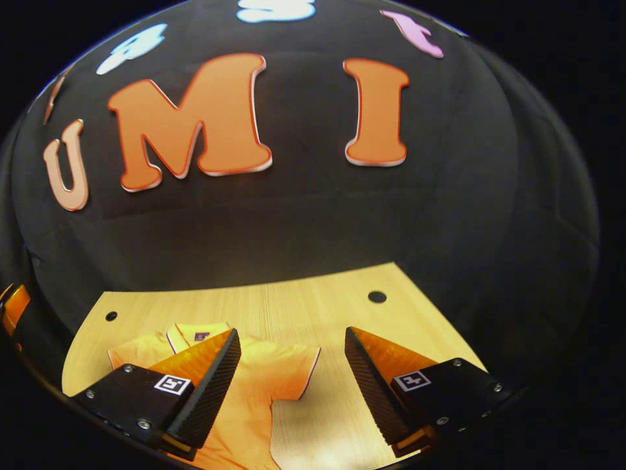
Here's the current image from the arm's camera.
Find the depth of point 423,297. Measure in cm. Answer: 55.7 cm
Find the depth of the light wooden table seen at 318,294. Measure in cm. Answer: 59.7 cm
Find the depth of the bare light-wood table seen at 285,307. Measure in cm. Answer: 53.8 cm
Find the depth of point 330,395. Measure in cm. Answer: 28.8 cm
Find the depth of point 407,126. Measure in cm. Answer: 41.1 cm
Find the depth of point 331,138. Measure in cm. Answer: 40.1 cm
